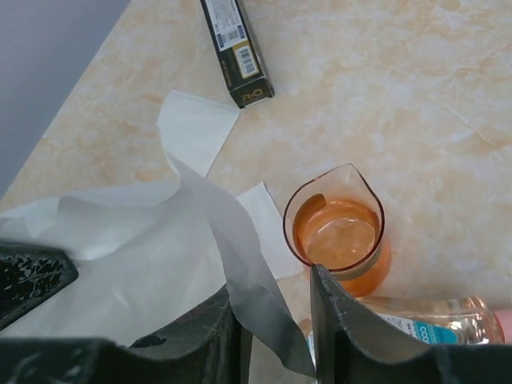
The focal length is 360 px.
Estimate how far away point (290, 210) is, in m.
0.266
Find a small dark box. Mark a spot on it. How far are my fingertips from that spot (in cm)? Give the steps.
Where the fingertips would meet: at (283, 271), depth ≈ 14.9 cm
Small dark box: at (244, 72), depth ≈ 41.7 cm
Ahead = object depth − fingertip depth = 41.7 − 14.9 = 26.8 cm
Right of the fingertips ≈ -5.2 cm
Down from the fingertips ≈ -19.5 cm
Straight-line distance = √(ahead² + right² + down²) = √(26.8² + (-5.2)² + (-19.5)²) = 33.5 cm
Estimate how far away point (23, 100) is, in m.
0.531
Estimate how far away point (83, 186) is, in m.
0.474
